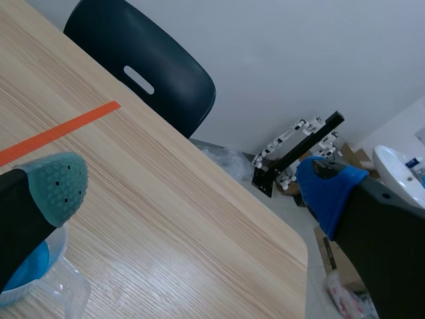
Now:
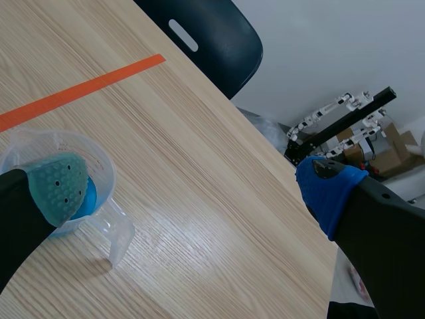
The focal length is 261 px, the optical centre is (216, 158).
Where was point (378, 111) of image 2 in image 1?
[331, 133]
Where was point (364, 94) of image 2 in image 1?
[317, 119]
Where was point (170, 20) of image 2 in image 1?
[125, 67]
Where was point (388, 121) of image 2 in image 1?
[341, 141]
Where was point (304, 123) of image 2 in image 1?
[267, 151]
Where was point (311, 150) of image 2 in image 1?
[277, 175]
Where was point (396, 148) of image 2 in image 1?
[353, 165]
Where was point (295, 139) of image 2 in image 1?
[260, 166]
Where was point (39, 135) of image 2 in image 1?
out of view
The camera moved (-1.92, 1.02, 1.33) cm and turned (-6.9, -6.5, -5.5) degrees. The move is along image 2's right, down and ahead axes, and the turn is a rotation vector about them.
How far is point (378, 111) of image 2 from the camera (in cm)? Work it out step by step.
Match in image 1: (331, 133)
Lens distortion: small
Without the rotation = (331, 133) rotated by (6.9, 6.5, 5.5) degrees = (374, 112)
Parallax in x = 374 − 378 = -4 px, too small to triangulate
Estimated depth ≈ 149.2 cm
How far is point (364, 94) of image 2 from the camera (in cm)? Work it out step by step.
Match in image 1: (317, 119)
Lens distortion: small
Without the rotation = (317, 119) rotated by (6.9, 6.5, 5.5) degrees = (361, 95)
Parallax in x = 361 − 364 = -3 px, too small to triangulate
Estimated depth ≈ 147.4 cm
